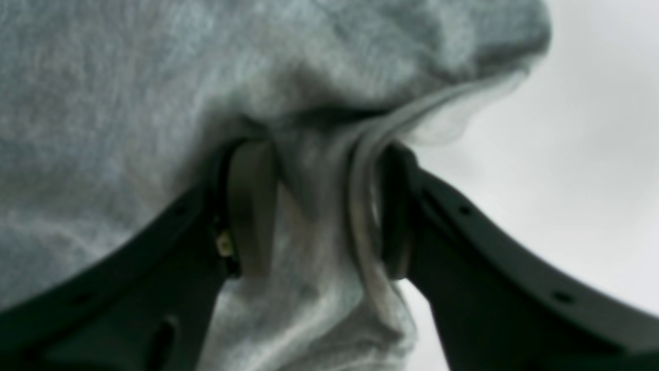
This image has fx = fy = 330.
Prompt: Estimate the camera's range to the point at (476, 61). Report lengths in cm. Number only.
Response: 10.2

Prompt: Estimate the camera's range to the point at (397, 94). Report lengths in cm. Number only.
Response: 10.5

Prompt: Estimate the camera's range to the point at (132, 47). Report lengths in cm. Number only.
Response: 9.7

Prompt: Estimate the camera's range to the point at (514, 35). Report lengths in cm. Number only.
Response: 9.9

Prompt: Estimate the camera's range to the point at (88, 195). Report lengths in cm. Number only.
Response: 11.0

Prompt: Estimate the camera's range to the point at (473, 171). Report lengths in cm. Number only.
Response: 11.6

